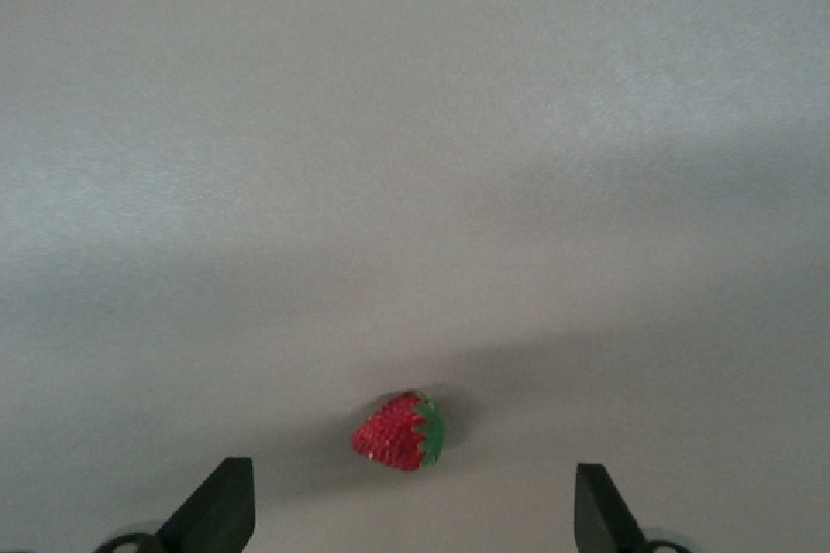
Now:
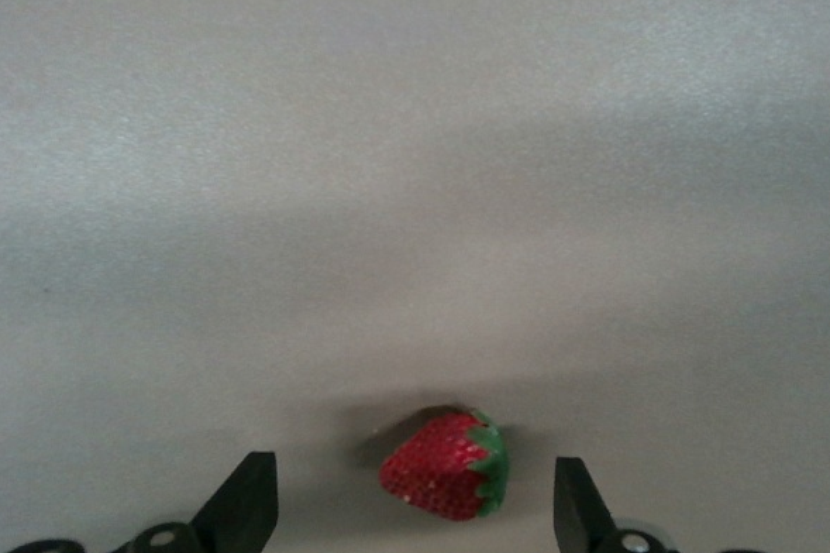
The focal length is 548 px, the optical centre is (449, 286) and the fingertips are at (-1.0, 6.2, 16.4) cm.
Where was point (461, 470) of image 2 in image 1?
[407, 433]
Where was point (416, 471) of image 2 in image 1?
[376, 436]
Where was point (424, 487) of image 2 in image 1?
[382, 447]
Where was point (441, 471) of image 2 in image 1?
[394, 435]
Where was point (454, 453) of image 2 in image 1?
[403, 421]
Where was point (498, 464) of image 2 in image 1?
[433, 428]
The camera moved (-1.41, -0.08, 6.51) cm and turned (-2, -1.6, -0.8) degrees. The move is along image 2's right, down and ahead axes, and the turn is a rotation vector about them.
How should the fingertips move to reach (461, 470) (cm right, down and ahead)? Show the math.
In image 1: (407, 433)
Lens distortion: small
Without the rotation = (407, 433) rotated by (2, 1.6, 0.8) degrees = (421, 412)
Disparity in y = 412 − 470 = -58 px
Pixels from centre = 412 − 286 = 126 px
Depth = (focal length × move down − pixels from centre × move ahead) ÷ disparity = (548 × (-0.08) − 126 × 6.51) ÷ (-58) = (-43.84 − 820.26) ÷ (-58) = -864.1 ÷ (-58) = 14.9 cm
Right of the camera = (x − centre x) × depth ÷ focal length = (461 − 449) × 14.9 ÷ 548 = 0.3 cm
Down from the camera = (y − centre y) × depth ÷ focal length = (470 − 286) × 14.9 ÷ 548 = 5.0 cm
Offset = (right, down, depth) − fingertips = (0.3, 5.0, 14.9) − (-1.0, 6.2, 16.4) = (1.3, -1.2, -1.5) cm
Would closing now pinch that exact spot? maybe
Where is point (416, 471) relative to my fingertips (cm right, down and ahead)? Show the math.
In image 1: (376, 436)
Lens distortion: small
Without the rotation = (376, 436) rotated by (2, 1.6, 0.8) degrees = (390, 414)
Disparity in y = 414 − 471 = -57 px
Pixels from centre = 414 − 286 = 128 px
Depth = (focal length × move down − pixels from centre × move ahead) ÷ disparity = (548 × (-0.08) − 128 × 6.51) ÷ (-57) = (-43.84 − 833.28) ÷ (-57) = -877.12 ÷ (-57) = 15.4 cm
Right of the camera = (x − centre x) × depth ÷ focal length = (416 − 449) × 15.4 ÷ 548 = -0.9 cm
Down from the camera = (y − centre y) × depth ÷ focal length = (471 − 286) × 15.4 ÷ 548 = 5.2 cm
Offset = (right, down, depth) − fingertips = (-0.9, 5.2, 15.4) − (-1.0, 6.2, 16.4) = (0.1, -1.0, -1.0) cm
Would closing now pinch that exact spot? maybe
